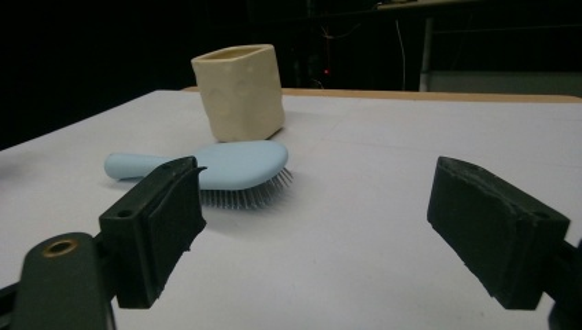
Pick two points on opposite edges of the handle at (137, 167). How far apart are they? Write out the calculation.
Real span: about 2.4 cm
Edges: (137, 176), (139, 154)
Span in the image = sqrt((139 - 137)^2 + (176 - 154)^2) = 22 px
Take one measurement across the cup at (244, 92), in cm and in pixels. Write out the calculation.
Real span: about 9.7 cm
Edges: (202, 101), (281, 86)
Span in the image = sqrt((281 - 202)^2 + (101 - 86)^2) = 80 px
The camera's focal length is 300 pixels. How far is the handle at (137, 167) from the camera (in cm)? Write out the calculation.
Depth = focal length * real span / span in the image = 300 * 2.4 / 22 = 32.7 cm
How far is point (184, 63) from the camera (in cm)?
123.0
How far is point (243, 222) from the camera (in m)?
0.248
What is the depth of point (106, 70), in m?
0.971
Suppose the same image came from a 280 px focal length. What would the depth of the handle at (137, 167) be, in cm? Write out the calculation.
Depth = focal length * real span / span in the image = 280 * 2.4 / 22 = 30.5 cm
